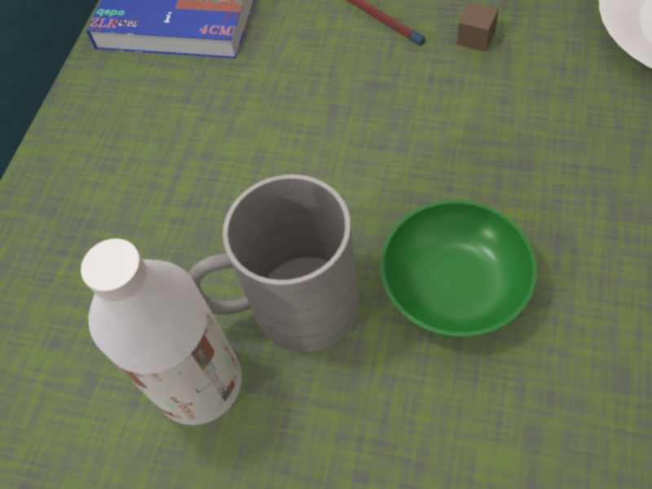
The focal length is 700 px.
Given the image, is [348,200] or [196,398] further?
[348,200]

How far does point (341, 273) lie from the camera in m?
0.445

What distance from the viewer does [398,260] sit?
0.533 m

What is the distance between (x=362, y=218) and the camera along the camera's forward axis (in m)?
0.570

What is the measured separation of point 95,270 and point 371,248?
0.251 metres

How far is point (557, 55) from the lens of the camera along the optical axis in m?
0.638

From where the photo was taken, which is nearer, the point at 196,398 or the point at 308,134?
the point at 196,398

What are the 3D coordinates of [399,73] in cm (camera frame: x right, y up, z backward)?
(6.8, 15.7, -64.4)

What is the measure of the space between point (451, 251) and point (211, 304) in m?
0.188

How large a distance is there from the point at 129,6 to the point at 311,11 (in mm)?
179

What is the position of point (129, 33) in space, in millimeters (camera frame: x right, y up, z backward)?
(-188, 202, -669)

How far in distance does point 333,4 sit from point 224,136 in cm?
18.8

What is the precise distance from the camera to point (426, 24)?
0.672 m

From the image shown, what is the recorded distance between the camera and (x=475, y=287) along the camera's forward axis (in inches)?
20.69

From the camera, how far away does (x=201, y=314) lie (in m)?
0.407

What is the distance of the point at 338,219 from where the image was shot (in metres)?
0.471

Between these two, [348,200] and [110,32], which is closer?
[348,200]
